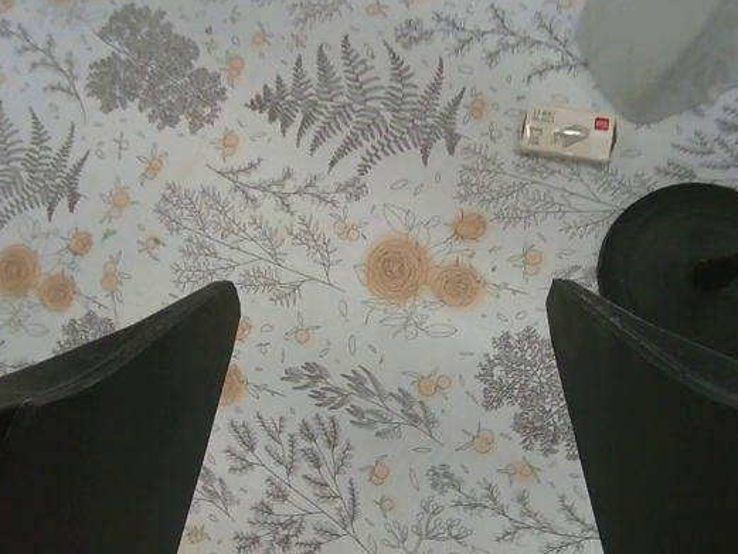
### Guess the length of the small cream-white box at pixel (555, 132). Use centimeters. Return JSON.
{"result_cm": 5.7}

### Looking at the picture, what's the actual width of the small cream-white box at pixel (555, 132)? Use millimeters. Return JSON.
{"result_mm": 32}

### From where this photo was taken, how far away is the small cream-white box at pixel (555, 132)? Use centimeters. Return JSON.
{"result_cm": 34.8}

